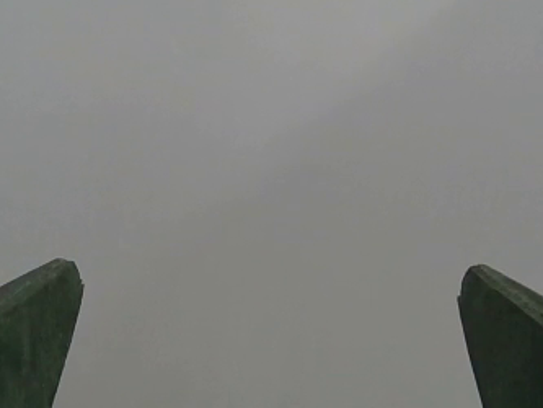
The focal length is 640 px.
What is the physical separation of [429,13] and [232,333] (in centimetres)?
23.7

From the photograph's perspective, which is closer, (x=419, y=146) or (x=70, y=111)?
(x=70, y=111)

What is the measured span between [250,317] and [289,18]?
18.3 centimetres

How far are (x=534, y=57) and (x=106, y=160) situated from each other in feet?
0.956

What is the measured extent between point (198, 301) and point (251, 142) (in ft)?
0.331

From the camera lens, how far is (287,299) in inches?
15.84

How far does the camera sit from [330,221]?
15.82 inches

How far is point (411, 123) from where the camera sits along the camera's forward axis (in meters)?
0.408

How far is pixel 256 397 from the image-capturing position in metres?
0.408

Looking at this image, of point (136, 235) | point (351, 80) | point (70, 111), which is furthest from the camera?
point (351, 80)

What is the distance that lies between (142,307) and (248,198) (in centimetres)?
9.0

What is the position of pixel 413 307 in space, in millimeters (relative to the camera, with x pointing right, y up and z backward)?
(97, -71, -432)

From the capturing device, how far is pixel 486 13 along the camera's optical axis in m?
0.412

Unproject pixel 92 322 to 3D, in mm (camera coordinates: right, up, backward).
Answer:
(-104, -68, -368)

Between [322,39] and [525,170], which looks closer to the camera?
[322,39]

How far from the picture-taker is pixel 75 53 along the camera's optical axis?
0.339 meters

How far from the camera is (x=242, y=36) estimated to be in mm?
365

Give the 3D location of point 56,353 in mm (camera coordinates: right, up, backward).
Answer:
(-47, -32, -138)

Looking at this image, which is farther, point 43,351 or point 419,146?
point 419,146

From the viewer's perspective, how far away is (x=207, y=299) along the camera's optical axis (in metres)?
0.386

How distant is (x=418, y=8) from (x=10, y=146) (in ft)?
0.840

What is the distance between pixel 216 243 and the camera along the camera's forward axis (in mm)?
381

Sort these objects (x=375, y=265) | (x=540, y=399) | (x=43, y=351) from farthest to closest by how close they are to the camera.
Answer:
1. (x=375, y=265)
2. (x=43, y=351)
3. (x=540, y=399)
